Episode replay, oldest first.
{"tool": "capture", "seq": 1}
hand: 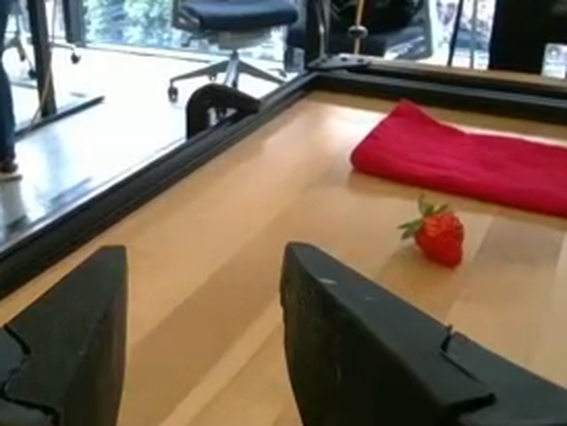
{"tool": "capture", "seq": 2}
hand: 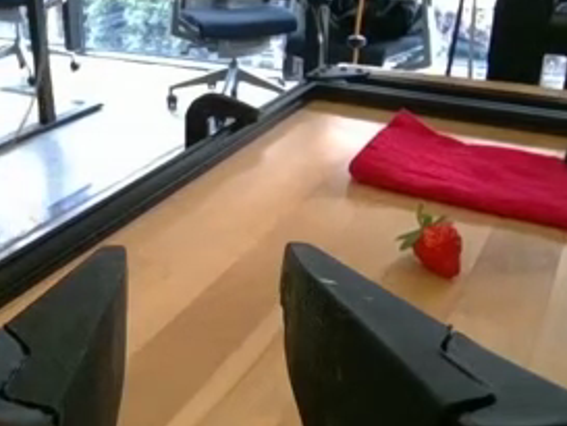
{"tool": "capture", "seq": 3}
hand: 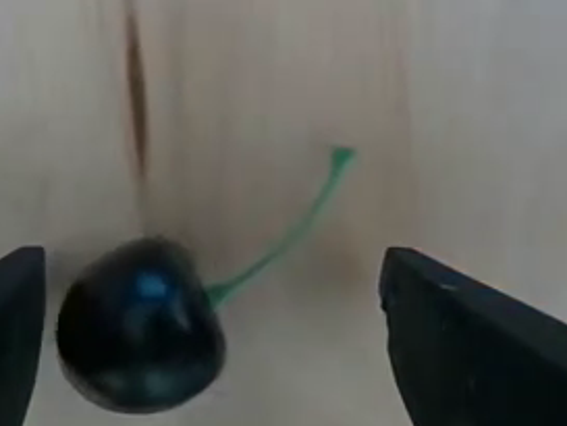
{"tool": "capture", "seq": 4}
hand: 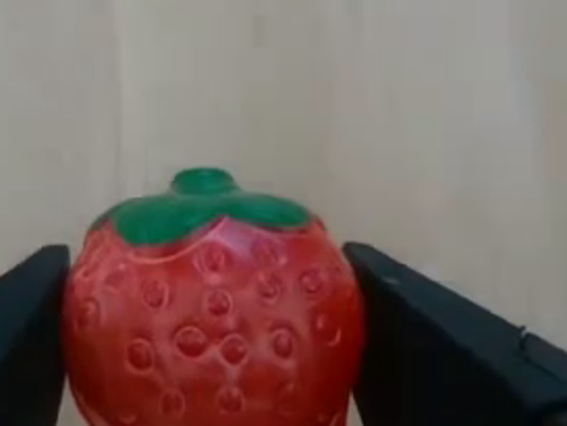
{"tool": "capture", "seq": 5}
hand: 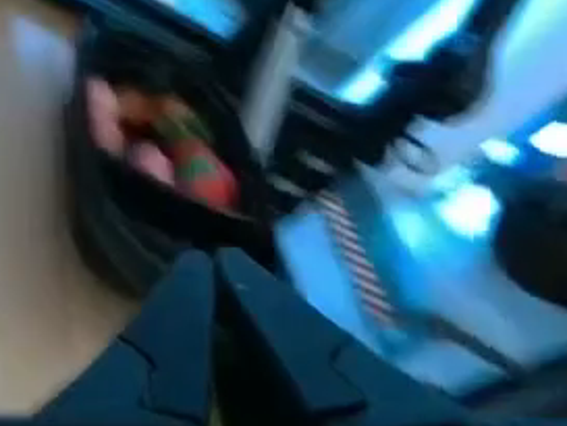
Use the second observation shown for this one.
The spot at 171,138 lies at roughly 299 cm from the camera.
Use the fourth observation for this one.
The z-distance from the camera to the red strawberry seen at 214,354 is 9 cm.
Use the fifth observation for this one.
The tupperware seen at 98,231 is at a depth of 35 cm.
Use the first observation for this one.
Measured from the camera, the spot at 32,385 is 6 cm away.
